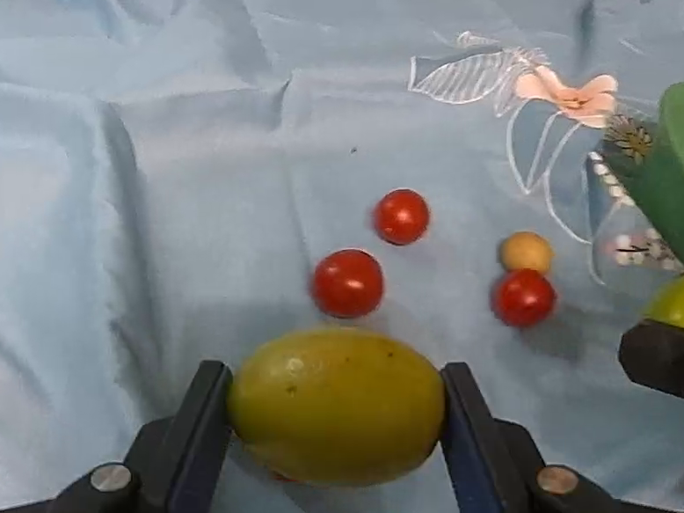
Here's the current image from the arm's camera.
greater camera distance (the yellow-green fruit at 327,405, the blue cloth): blue cloth
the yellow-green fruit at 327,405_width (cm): 4.3
